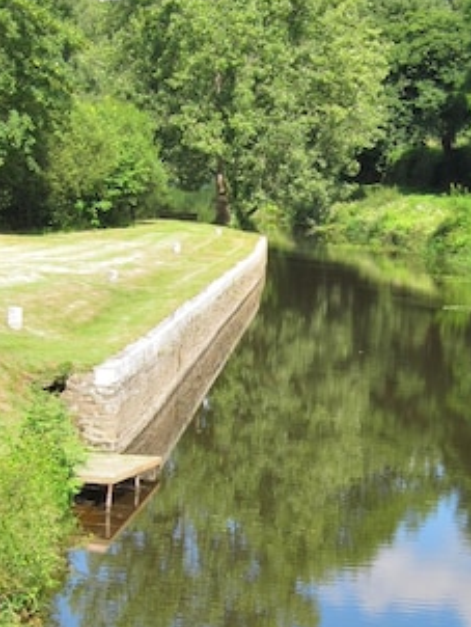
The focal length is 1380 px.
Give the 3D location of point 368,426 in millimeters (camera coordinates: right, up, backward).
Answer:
(2463, -2096, -25456)

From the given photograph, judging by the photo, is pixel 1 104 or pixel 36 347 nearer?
pixel 36 347

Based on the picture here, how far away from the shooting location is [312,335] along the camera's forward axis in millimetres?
37247

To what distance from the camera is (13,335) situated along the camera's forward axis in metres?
21.0

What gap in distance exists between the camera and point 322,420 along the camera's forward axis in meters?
25.9

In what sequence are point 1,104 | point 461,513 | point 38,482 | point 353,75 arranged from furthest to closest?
point 353,75 → point 1,104 → point 461,513 → point 38,482

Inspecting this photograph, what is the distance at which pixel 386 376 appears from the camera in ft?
102

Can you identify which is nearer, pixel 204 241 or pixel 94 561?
pixel 94 561

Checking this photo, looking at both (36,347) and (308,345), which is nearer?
(36,347)

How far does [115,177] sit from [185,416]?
2446cm

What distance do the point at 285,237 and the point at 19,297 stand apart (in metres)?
46.4

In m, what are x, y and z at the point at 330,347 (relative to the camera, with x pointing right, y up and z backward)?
(2.44, -0.87, -35.26)

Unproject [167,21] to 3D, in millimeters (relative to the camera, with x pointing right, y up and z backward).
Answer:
(-2620, 11250, -54602)

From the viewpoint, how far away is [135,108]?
53.5 metres

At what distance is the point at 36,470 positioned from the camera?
14.8 m

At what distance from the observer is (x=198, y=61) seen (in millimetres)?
52703

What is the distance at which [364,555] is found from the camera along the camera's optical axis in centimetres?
1724

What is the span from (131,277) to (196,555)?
16.3m

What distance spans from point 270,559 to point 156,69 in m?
41.3

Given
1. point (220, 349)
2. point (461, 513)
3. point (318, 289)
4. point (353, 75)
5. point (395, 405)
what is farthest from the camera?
point (353, 75)

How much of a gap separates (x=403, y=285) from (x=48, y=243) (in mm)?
15912

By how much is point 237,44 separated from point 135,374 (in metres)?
34.6

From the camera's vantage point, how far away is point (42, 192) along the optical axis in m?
44.7
